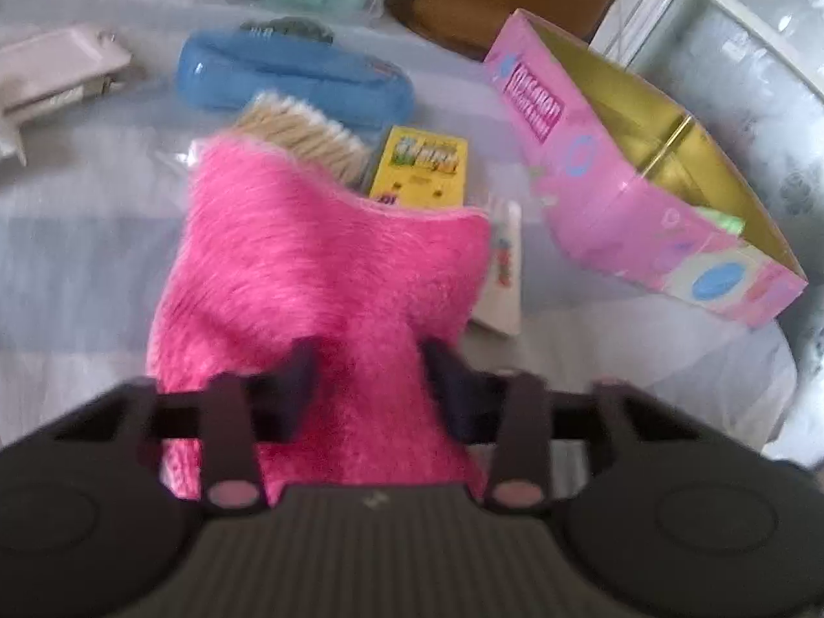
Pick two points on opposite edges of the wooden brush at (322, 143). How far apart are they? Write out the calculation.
Physical span ≈ 6.6 cm
Endpoints: (247, 106), (367, 165)
Span in the image = √((367 - 247)² + (165 - 106)²) = 134 px
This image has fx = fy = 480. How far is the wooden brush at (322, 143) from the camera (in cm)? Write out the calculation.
Distance from the camera = focal length · physical span / span in the image = 480 · 6.6 / 134 = 23.6 cm
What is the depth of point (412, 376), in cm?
12.8
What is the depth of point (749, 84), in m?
0.485
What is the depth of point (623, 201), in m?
0.249
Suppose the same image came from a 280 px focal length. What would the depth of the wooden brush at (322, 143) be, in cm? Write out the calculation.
Distance from the camera = focal length · physical span / span in the image = 280 · 6.6 / 134 = 13.8 cm
